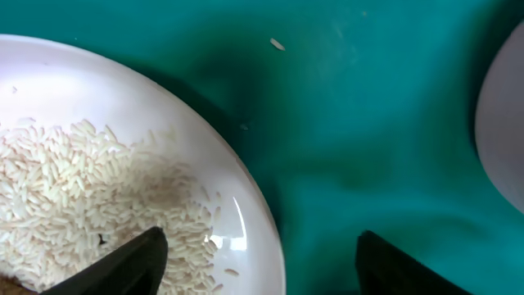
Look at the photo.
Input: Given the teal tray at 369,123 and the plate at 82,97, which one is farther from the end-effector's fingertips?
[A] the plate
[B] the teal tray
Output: A
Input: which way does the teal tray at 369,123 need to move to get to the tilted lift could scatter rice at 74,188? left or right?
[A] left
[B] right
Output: A
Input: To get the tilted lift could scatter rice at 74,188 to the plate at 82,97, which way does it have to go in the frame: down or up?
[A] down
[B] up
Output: B
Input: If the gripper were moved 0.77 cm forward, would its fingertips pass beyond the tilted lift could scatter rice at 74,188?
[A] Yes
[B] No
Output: B
